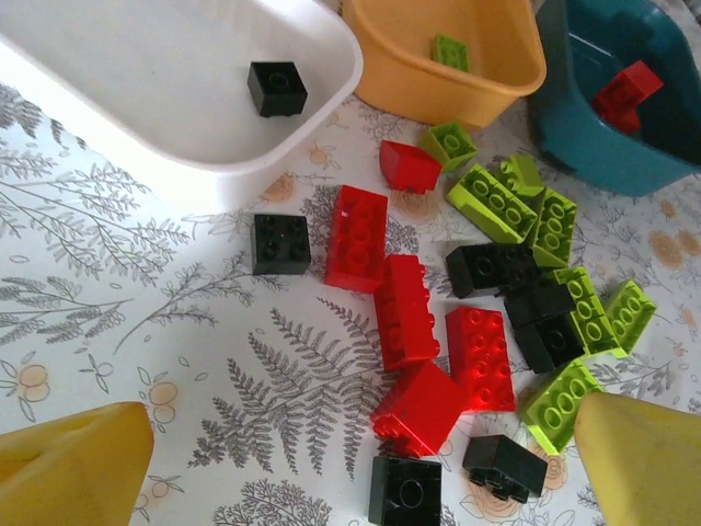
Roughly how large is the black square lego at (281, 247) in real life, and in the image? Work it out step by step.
True span ≈ 3.5 cm
Edges: (281, 215), (281, 274)
Apparent span = 274 - 215 = 59 px
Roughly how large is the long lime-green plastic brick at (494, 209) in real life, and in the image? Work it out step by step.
True span ≈ 6.3 cm
Edges: (461, 180), (525, 236)
Apparent span = sqrt((525 - 461)^2 + (236 - 180)^2) = 85 px
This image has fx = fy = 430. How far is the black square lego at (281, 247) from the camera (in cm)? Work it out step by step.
Depth = focal length * true span / apparent span = 430 * 3.5 / 59 = 25.5 cm
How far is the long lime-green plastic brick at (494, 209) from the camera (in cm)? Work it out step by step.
Depth = focal length * true span / apparent span = 430 * 6.3 / 85 = 31.9 cm
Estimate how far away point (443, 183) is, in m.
0.336
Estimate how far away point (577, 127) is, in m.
0.344
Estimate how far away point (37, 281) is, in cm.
21.5
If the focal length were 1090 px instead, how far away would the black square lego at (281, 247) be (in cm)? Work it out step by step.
Depth = focal length * true span / apparent span = 1090 * 3.5 / 59 = 64.7 cm
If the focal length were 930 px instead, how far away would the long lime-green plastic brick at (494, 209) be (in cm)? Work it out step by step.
Depth = focal length * true span / apparent span = 930 * 6.3 / 85 = 68.9 cm
